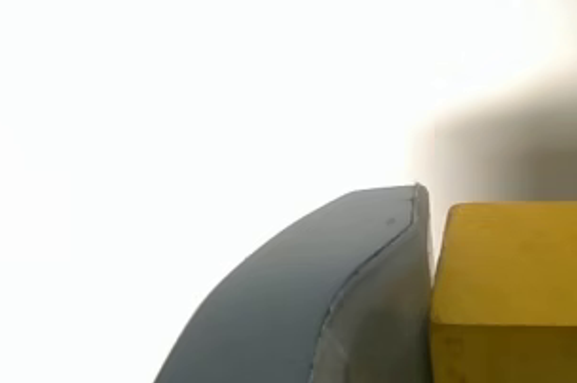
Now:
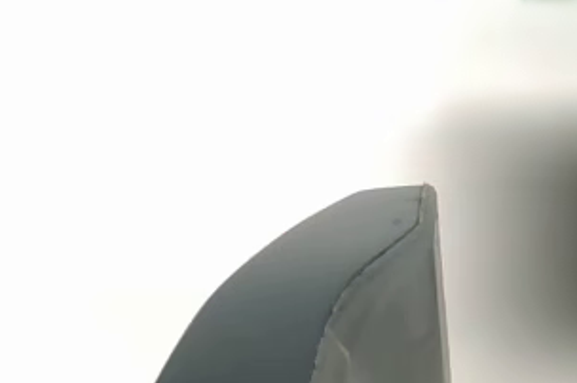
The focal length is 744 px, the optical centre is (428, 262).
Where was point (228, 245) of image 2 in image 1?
out of view
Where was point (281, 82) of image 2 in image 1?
out of view
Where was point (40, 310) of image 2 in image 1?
out of view
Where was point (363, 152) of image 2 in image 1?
out of view
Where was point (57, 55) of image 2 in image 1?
out of view
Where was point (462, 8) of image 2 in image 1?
out of view
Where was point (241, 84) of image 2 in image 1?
out of view
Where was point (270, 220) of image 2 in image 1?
out of view
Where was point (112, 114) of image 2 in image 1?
out of view
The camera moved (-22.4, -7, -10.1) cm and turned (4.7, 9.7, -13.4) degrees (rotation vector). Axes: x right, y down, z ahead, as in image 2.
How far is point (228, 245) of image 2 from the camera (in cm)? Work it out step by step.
In image 1: out of view, so can't triangulate
Depth ≈ 29.6 cm
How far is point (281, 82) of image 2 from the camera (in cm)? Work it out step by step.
In image 1: out of view, so can't triangulate
Depth ≈ 26.5 cm
